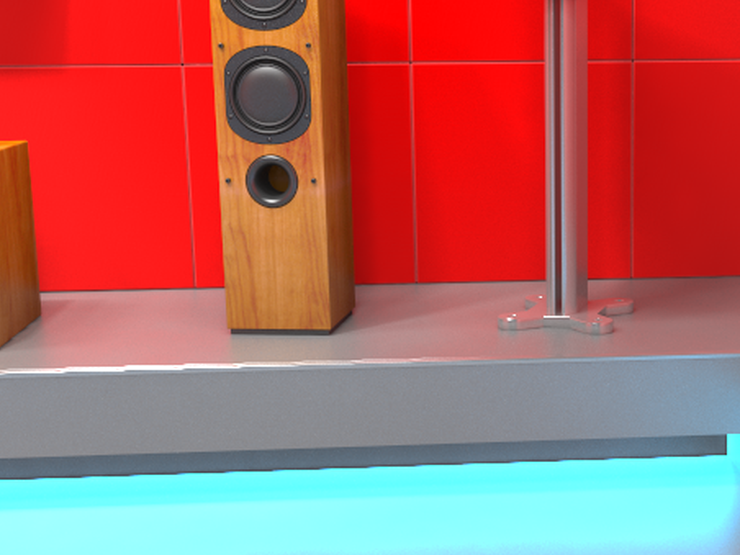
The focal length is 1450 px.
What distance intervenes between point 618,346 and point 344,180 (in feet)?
2.17

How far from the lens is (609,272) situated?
10.9ft

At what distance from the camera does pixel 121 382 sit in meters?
2.59

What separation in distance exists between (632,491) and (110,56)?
1.52 metres

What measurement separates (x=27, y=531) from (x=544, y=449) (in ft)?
3.14

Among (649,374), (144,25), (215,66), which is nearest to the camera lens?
(649,374)

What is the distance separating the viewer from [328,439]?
8.52ft

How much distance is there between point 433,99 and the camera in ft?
10.7

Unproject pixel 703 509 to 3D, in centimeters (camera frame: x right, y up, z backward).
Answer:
(58, -41, -248)

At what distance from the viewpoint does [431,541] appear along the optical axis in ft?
7.85

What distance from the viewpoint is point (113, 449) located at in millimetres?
2611

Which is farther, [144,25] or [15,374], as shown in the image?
[144,25]

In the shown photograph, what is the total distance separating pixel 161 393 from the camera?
2592 mm

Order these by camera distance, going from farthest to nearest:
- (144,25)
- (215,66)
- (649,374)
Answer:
(144,25)
(215,66)
(649,374)

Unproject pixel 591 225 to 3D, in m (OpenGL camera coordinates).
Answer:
(0.51, 0.12, -3.31)

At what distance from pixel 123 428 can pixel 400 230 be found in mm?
955

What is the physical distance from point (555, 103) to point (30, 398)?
3.61 ft

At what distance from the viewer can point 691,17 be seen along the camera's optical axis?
323cm

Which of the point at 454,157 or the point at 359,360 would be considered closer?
the point at 359,360

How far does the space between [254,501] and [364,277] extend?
84 centimetres

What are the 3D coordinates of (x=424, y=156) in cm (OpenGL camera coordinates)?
(13, 27, -330)

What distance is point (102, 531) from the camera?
99.1 inches

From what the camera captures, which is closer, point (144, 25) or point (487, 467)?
point (487, 467)
